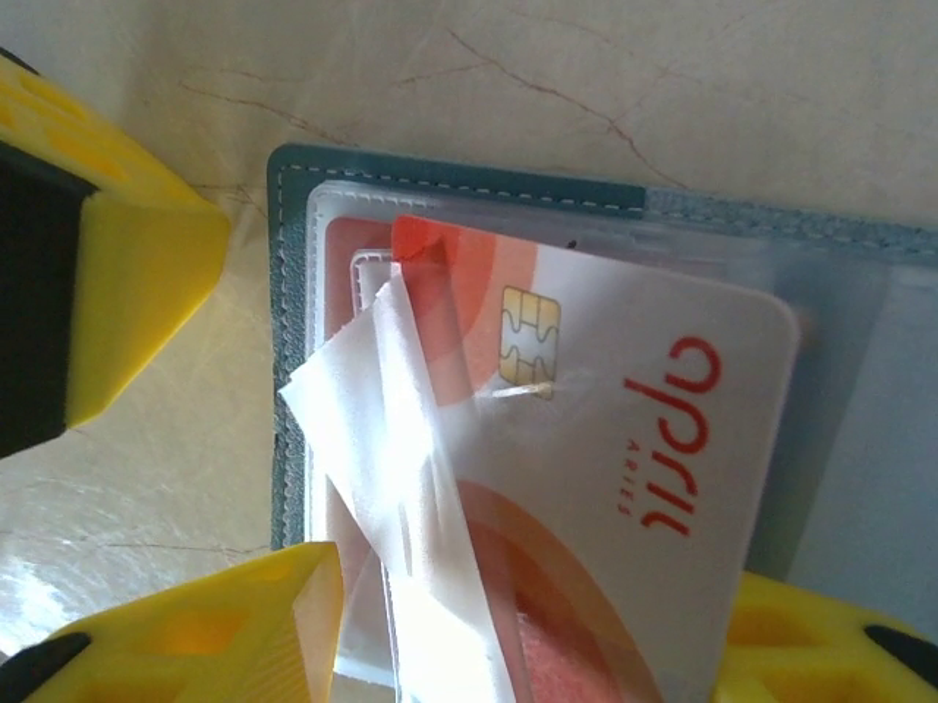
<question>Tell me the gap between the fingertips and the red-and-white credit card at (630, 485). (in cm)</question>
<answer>4.5 cm</answer>
